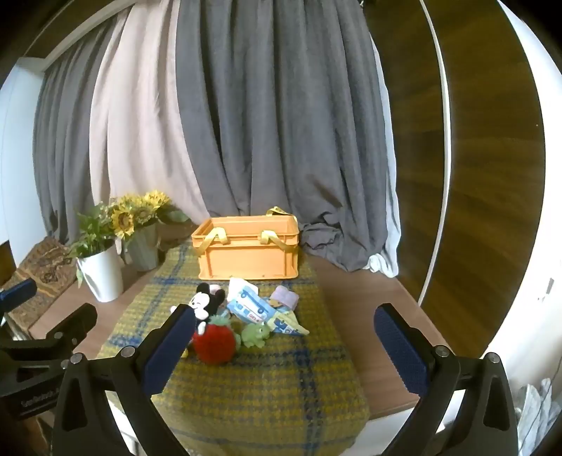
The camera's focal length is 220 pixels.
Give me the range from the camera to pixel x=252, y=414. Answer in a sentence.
Seen from the camera, pixel x=252, y=414 lies at a depth of 24.0 centimeters.
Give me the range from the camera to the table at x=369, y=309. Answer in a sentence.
Seen from the camera, the table at x=369, y=309 lies at a depth of 47.8 centimeters.
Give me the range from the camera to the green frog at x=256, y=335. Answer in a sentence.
Seen from the camera, the green frog at x=256, y=335 lies at a depth of 37.0 centimeters.
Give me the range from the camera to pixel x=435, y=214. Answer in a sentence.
Seen from the camera, pixel x=435, y=214 lies at a depth of 41.2 centimeters.
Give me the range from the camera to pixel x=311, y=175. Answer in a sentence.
Seen from the camera, pixel x=311, y=175 lies at a depth of 64.8 centimeters.
